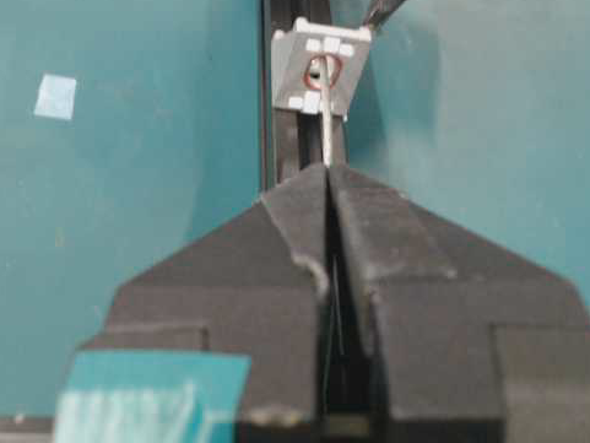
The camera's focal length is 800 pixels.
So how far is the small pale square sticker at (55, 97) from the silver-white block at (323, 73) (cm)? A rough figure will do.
They're about 9 cm apart.
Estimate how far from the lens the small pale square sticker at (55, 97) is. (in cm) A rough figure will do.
Around 24 cm.
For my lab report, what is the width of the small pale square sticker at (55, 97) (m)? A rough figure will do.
Roughly 0.01 m.
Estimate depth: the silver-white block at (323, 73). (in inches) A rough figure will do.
8 in from the camera.
